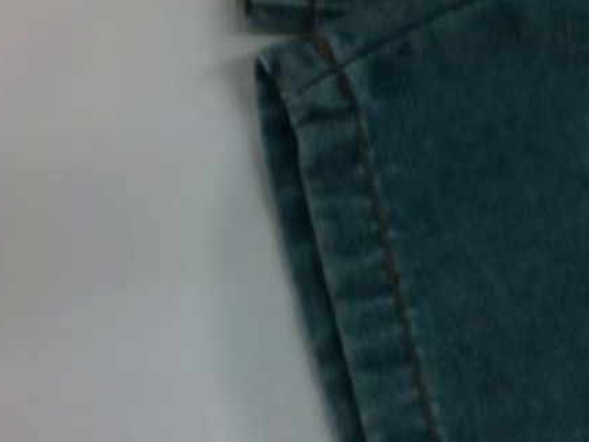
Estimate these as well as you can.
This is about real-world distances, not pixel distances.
1. How much distance lies between the spot at (102, 441) and the spot at (457, 336), point to point? A rough figure will do.
93 mm
2. What's the camera's distance to the spot at (457, 336)? A rough figure will do.
204 mm
3. is the spot at (471, 179) closer than 80 mm to the camera
Reply YES or NO.
NO
4. Report the depth value at the spot at (102, 441). A rough figure will do.
212 mm
5. please estimate depth for the spot at (297, 364)
A rough figure will do.
211 mm
